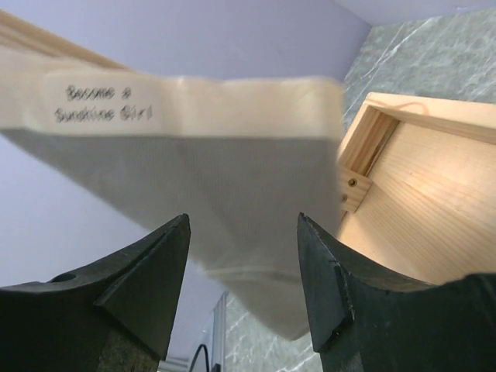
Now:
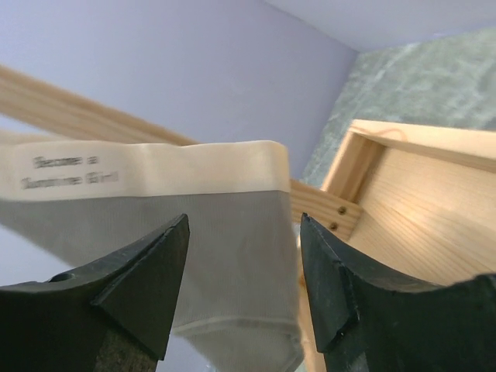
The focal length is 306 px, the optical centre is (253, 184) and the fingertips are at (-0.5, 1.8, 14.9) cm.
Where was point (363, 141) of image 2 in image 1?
[377, 115]
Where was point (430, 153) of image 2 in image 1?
[448, 128]
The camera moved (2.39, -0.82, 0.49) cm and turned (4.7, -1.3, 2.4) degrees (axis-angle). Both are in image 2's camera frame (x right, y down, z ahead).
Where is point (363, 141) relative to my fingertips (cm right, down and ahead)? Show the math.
Same point in image 1: (377, 115)
Lens distortion: small
Corrected for the turn = (377, 115) rotated by (-4.7, 1.3, -2.4) degrees = (381, 135)
Shift in x = 381 − 363 = 18 px
Pixels from centre = 381 − 253 = 128 px
Depth = (focal length × move right − pixels from centre × move ahead) / shift = (306 × 2.39 − 128 × 0.49) / 18 = (731.34 − 62.72) / 18 = 668.62 / 18 = 37.1 cm
Right of the camera = (x − centre x) × depth / focal length = (363 − 253) × 37.1 / 306 = 13.3 cm
Down from the camera = (y − centre y) × depth / focal length = (141 − 184) × 37.1 / 306 = -5.2 cm
Offset = (right, down, depth) − fingertips = (13.3, -5.2, 37.1) − (-0.5, 1.8, 14.9) = (13.8, -7.0, 22.2) cm
Between the fingers? no
